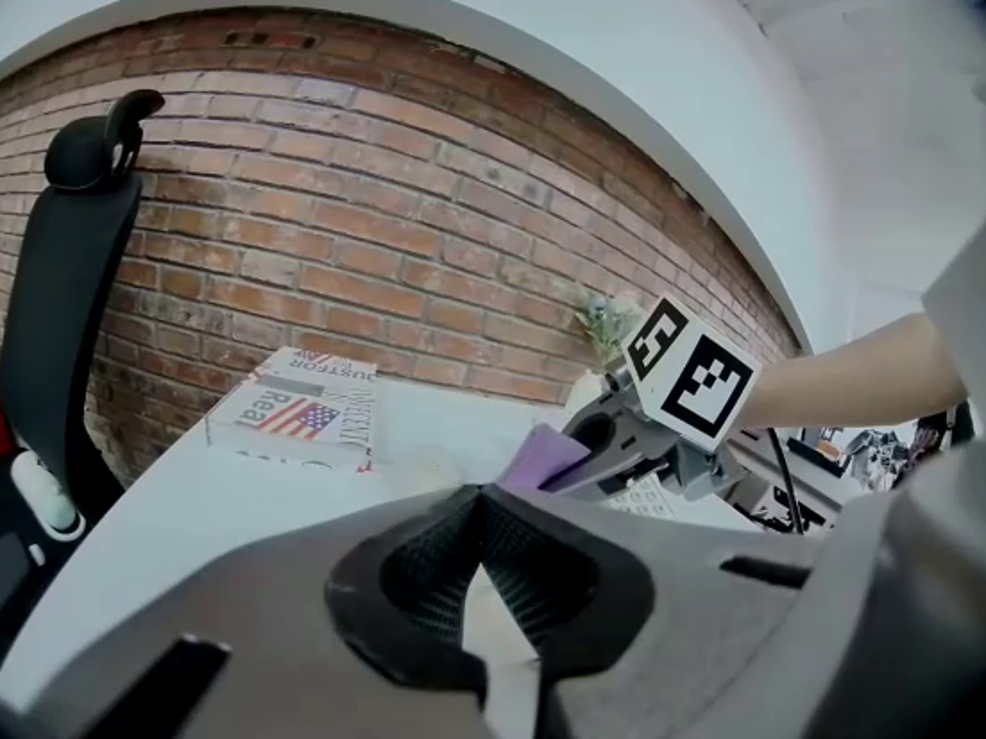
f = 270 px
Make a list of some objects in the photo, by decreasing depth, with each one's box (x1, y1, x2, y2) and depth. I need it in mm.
1. green potted plant: [565, 292, 644, 417], 546 mm
2. white cardboard box: [206, 347, 378, 469], 273 mm

